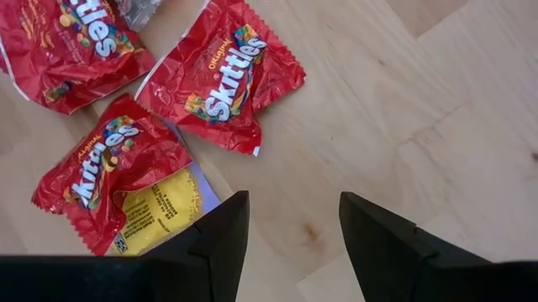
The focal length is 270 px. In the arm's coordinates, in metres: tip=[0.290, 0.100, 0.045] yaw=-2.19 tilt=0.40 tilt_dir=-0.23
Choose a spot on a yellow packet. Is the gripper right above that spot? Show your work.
Yellow packet: at (160, 209)
Going straight down, the gripper lands at: (303, 183)
Gap right in the image: about -0.081 m
Gap up in the image: about -0.015 m
Image right, in the arm's axes = (cos(yaw), sin(yaw)) = (cos(-2.19), sin(-2.19)) = (-0.580, -0.814)
Image up, in the arm's axes = (-sin(yaw), cos(yaw)) = (0.814, -0.580)
Move = gap right * image right + gap up * image up = -0.081 * (-0.580, -0.814) + (-0.015) * (0.814, -0.580) = (0.035, 0.075) m
Target = tip + move = (0.290, 0.100) + (0.035, 0.075) = (0.325, 0.175) m
Distance to move = sqrt(0.035^2 + 0.075^2) = 0.083 m
Lined up (within 0.02 m)? 0.083 >= 0.02, so no
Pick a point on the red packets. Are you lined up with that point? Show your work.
Red packets: at (224, 80)
Going straight down, the gripper lands at: (303, 183)
Gap right in the image: about -0.040 m
Gap up in the image: about 0.056 m
Image right, in the arm's axes = (cos(yaw), sin(yaw)) = (cos(-2.19), sin(-2.19)) = (-0.580, -0.814)
Image up, in the arm's axes = (-sin(yaw), cos(yaw)) = (0.814, -0.580)
Move = gap right * image right + gap up * image up = -0.040 * (-0.580, -0.814) + 0.056 * (0.814, -0.580) = (0.069, 0.000) m
Target = tip + move = (0.290, 0.100) + (0.069, 0.000) = (0.359, 0.100) m
Distance to move = sqrt(0.069^2 + 0.000^2) = 0.069 m
Lined up (within 0.02 m)? 0.069 >= 0.02, so no
